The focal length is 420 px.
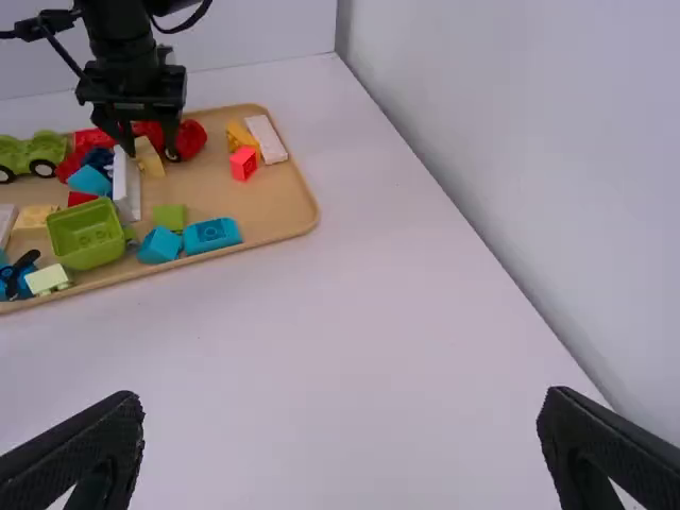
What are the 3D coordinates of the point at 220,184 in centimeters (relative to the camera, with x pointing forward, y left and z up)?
(53.7, 15.6, 9.8)

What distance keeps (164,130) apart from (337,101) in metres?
0.308

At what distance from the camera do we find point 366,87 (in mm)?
751

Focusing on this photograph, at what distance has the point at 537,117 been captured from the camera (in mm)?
428

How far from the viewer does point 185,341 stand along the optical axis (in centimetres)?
40.7

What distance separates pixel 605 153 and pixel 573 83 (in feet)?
0.237

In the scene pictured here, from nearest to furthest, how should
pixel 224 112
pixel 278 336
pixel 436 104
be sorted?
1. pixel 278 336
2. pixel 436 104
3. pixel 224 112

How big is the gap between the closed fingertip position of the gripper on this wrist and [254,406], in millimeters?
306

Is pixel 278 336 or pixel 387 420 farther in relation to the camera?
pixel 278 336

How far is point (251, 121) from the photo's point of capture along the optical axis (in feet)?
1.972

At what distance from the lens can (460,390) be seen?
39.9 centimetres

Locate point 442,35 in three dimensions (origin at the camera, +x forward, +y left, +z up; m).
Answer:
(0.530, -0.130, 0.288)

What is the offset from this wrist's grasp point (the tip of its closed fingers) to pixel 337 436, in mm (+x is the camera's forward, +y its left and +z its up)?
(270, 4, -120)

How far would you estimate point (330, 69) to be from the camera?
0.737 metres

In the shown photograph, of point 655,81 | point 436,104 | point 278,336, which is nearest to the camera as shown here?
point 655,81

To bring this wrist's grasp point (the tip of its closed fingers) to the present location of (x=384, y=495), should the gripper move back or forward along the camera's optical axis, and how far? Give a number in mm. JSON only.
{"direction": "forward", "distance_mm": 245}

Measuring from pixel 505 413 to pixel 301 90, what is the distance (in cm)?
56.3

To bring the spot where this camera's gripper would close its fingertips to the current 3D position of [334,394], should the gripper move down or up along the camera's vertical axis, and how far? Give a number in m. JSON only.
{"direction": "down", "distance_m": 0.090}

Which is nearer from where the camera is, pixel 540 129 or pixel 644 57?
pixel 644 57

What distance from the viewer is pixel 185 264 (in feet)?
1.496

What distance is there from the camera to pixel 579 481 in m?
0.081

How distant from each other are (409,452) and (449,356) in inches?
4.10

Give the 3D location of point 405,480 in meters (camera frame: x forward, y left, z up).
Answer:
(0.348, -0.054, -0.185)

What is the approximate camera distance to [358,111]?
667 millimetres

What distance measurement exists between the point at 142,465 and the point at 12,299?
21.7cm

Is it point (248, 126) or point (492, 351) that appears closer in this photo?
point (492, 351)

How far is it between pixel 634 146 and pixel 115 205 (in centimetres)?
50.8
